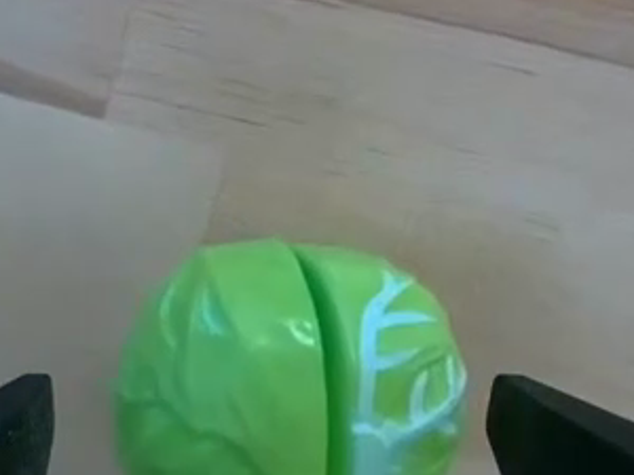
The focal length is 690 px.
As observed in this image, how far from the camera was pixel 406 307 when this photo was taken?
0.330 feet

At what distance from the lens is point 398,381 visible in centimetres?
9.6

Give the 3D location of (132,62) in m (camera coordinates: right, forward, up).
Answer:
(-0.033, 0.121, 0.031)

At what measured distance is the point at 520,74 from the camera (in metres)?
0.128

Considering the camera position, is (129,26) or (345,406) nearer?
(345,406)

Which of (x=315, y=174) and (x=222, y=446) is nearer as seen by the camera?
(x=222, y=446)

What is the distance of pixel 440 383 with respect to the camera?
0.100m

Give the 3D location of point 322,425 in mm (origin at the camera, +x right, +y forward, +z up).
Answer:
(1, 92, -26)

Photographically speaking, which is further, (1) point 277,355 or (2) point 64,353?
(2) point 64,353

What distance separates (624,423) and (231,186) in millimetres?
73

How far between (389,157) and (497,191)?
21 mm

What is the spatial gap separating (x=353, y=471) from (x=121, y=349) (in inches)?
2.19

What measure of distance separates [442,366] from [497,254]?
0.038 meters

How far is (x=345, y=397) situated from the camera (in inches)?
3.68

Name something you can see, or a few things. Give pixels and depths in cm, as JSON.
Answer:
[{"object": "light-green toy cabbage", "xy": [296, 402], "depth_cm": 9.2}]

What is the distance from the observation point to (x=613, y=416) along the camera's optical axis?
3.68 inches

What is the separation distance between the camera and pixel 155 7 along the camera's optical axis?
0.120 metres

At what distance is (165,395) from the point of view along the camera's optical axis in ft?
0.315
